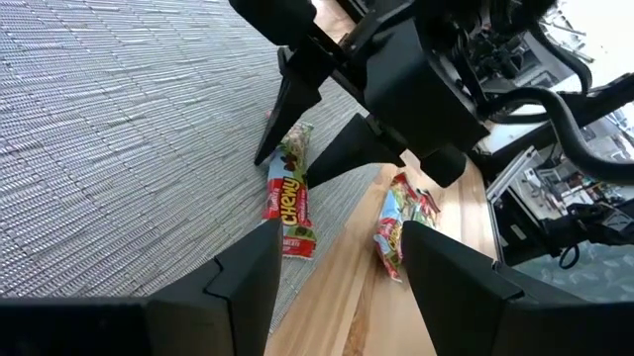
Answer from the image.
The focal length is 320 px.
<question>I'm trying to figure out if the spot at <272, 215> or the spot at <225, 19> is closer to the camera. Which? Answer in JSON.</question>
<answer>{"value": "spot at <272, 215>"}</answer>
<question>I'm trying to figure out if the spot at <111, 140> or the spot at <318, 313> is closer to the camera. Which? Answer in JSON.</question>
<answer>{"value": "spot at <111, 140>"}</answer>
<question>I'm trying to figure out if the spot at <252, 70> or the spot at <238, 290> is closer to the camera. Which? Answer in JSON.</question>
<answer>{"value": "spot at <238, 290>"}</answer>
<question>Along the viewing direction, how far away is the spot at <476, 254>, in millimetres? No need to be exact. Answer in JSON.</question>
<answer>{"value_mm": 79}</answer>
